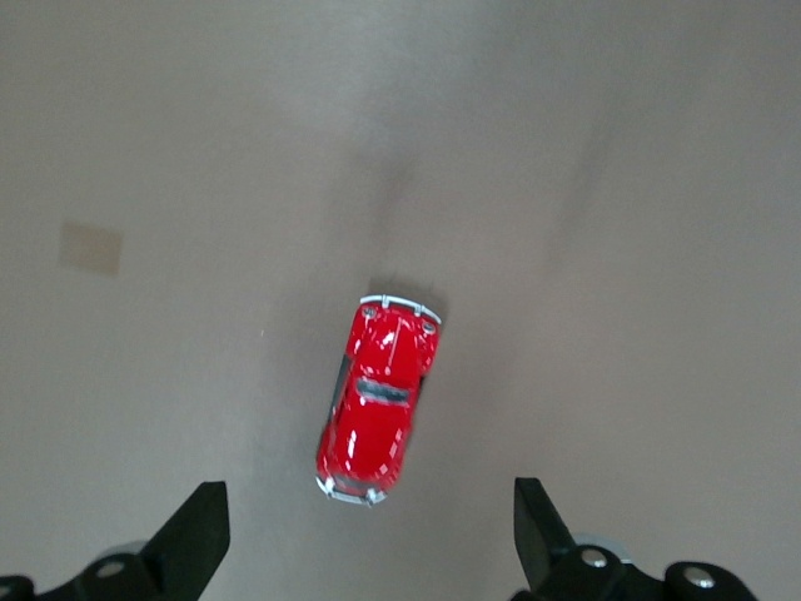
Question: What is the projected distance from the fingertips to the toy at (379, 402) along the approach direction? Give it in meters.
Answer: approx. 0.08 meters

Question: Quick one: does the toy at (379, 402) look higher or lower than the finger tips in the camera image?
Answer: higher

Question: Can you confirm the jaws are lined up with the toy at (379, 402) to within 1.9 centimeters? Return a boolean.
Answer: true

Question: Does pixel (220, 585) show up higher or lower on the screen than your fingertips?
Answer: lower

